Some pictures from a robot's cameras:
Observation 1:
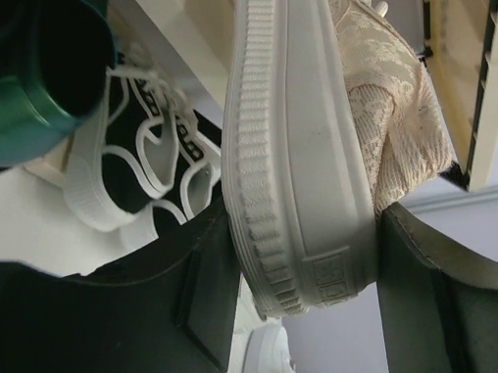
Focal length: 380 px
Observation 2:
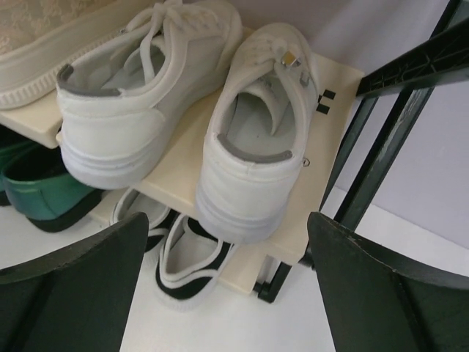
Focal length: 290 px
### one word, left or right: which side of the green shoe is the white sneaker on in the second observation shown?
Right.

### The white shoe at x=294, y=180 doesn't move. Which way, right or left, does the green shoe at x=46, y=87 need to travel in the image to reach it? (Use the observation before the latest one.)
Right.

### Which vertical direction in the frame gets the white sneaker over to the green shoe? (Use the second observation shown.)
Down.

